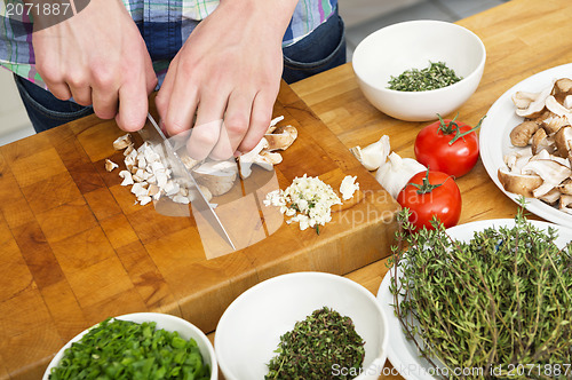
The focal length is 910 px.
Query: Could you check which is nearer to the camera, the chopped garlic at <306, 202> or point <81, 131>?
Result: Comparing the chopped garlic at <306, 202> and point <81, 131>, the smaller distance from the camera belongs to the chopped garlic at <306, 202>.
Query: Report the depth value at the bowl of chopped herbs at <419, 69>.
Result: From the viewpoint of this photo, the bowl of chopped herbs at <419, 69> is 104.3 centimeters away.
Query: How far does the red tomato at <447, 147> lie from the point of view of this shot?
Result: The depth of the red tomato at <447, 147> is 90.1 centimeters.
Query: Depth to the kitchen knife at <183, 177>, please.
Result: From where the picture was taken, the kitchen knife at <183, 177> is about 89.8 centimeters away.
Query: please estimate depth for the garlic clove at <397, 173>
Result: In camera coordinates, the garlic clove at <397, 173> has a depth of 89.6 centimeters.
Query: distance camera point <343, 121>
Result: In this image, the depth of point <343, 121> is roughly 102.0 centimeters.
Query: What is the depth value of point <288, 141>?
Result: The estimated depth of point <288, 141> from the camera is 94.0 centimeters.
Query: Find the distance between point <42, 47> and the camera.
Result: Seen from the camera, point <42, 47> lies at a depth of 86.2 centimeters.
